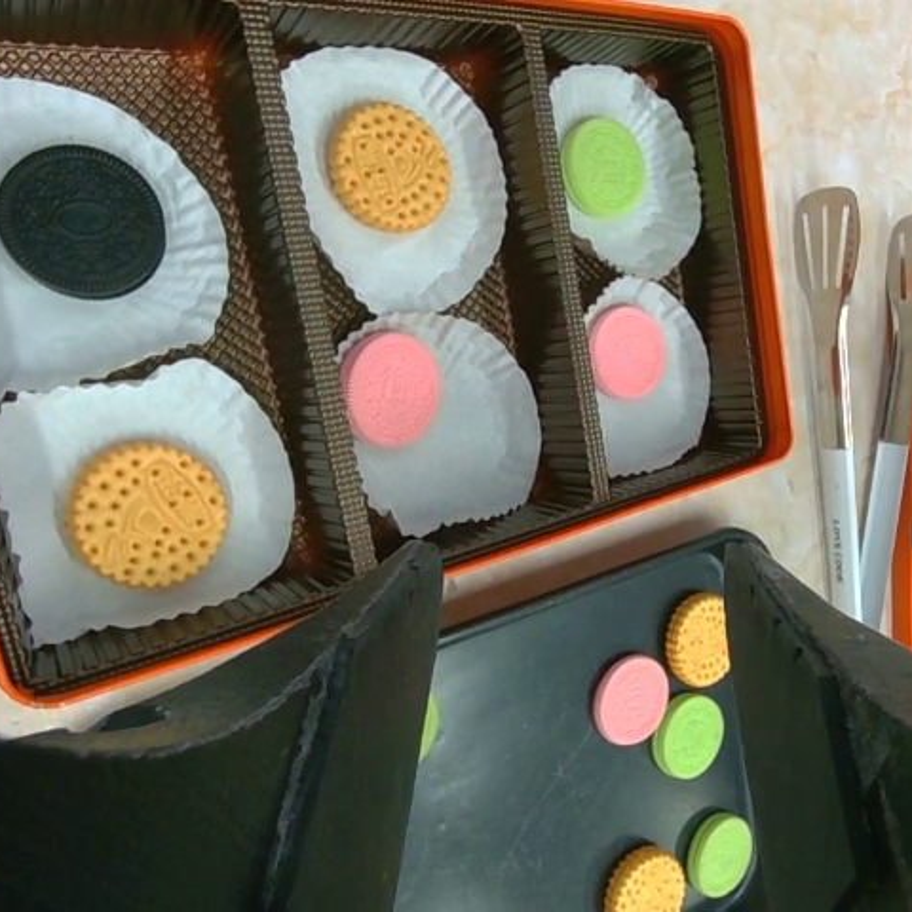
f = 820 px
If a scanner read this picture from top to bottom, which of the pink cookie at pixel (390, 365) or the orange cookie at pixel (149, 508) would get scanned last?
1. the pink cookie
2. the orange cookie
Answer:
2. the orange cookie
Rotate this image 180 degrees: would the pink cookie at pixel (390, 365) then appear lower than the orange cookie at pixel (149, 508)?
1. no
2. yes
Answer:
2. yes
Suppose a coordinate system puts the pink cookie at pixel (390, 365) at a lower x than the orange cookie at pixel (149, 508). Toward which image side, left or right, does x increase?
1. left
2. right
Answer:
1. left
